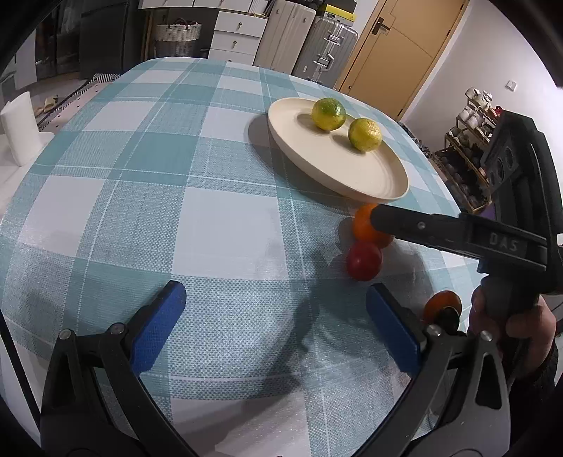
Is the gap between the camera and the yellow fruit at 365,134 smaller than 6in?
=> No
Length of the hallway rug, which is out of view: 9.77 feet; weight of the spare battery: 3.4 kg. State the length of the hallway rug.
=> The hallway rug is 9.77 feet long.
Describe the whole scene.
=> A table covered with a blue and white checked cloth holds a round cream plate with two green-yellow fruits, and more orange and red fruits lie nearby. A black gripper with blue pads reaches in from the bottom, and a hand holds a black device at the right. Suitcases, white drawers, a wooden door and a shoe rack are in the background.
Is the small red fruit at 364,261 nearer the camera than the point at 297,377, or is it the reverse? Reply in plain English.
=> Pretty sure it's the point at 297,377.
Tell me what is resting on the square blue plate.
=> The plate is round and cream, holding two green-yellow fruits.
